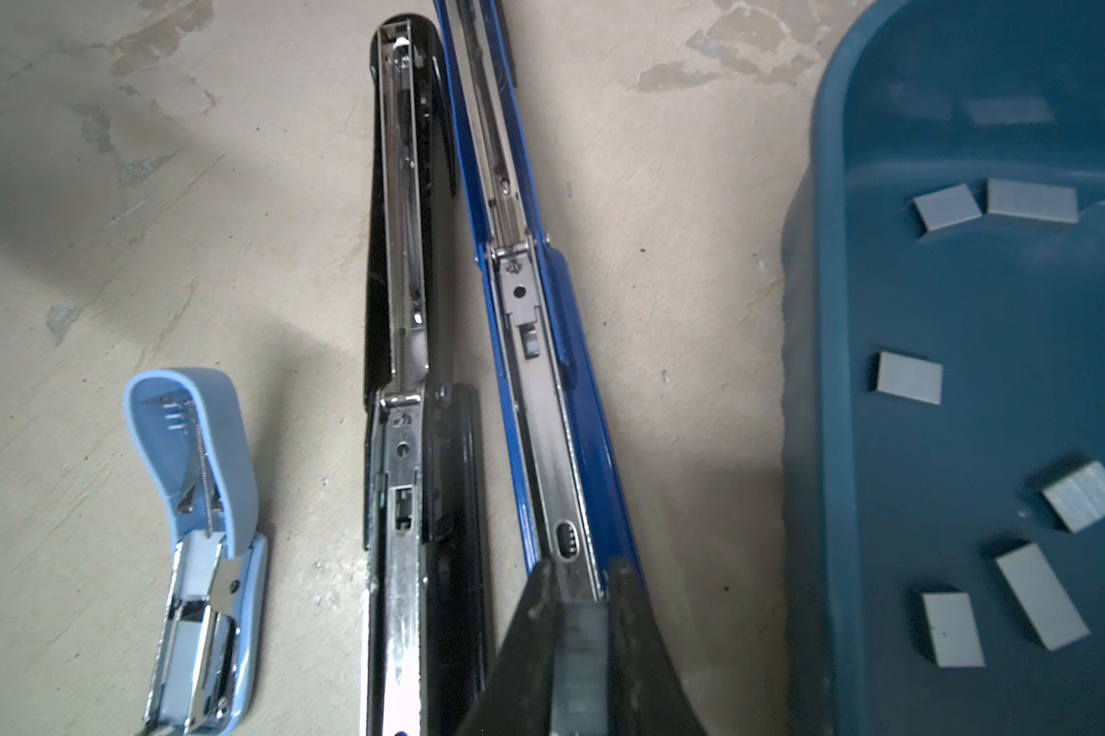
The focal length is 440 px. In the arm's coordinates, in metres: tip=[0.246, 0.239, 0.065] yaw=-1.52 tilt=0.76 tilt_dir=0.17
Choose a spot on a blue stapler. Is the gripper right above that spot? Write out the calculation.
Blue stapler: at (551, 416)
Where the gripper would land: (576, 591)
Gap right in the picture ≈ -0.010 m
Gap up in the picture ≈ 0.039 m
Picture right, in the arm's axes = (cos(yaw), sin(yaw)) = (cos(-1.52), sin(-1.52)) = (0.051, -0.999)
Picture up, in the arm's axes = (-sin(yaw), cos(yaw)) = (0.999, 0.051)
Move = gap right × picture right + gap up × picture up = -0.010 × (0.051, -0.999) + 0.039 × (0.999, 0.051) = (0.038, 0.012) m
New position = tip + move = (0.246, 0.239) + (0.038, 0.012) = (0.284, 0.251) m
Length of the move = √(0.038² + 0.012²) = 0.040 m
Lined up (within 0.02 m)? 0.040 ≥ 0.02, so no
